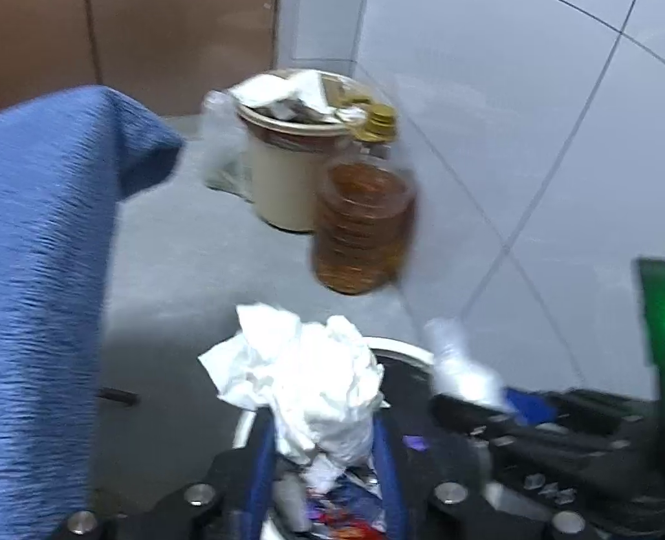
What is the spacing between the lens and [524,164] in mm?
406

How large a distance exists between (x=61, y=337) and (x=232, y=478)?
5.49 inches

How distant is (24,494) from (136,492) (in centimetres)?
47.5

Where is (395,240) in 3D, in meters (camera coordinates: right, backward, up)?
(0.110, -0.686, 0.053)

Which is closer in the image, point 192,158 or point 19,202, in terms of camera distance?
point 19,202

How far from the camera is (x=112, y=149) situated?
0.29m

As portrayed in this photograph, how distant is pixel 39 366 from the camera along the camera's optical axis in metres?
0.14

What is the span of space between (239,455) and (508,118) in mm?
460

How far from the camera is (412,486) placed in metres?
0.08

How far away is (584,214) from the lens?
0.33m

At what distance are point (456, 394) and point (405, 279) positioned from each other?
1.809ft

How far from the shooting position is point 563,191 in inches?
14.07

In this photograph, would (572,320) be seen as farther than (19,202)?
Yes

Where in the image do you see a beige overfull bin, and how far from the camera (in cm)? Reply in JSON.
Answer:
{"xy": [285, 171], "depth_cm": 70.6}

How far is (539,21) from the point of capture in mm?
325

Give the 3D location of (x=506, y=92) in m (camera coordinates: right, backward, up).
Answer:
(0.205, -0.409, 0.216)

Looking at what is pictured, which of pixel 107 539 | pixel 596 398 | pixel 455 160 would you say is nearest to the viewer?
pixel 107 539

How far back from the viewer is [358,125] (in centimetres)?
56.1

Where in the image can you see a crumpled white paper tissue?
(311,378)
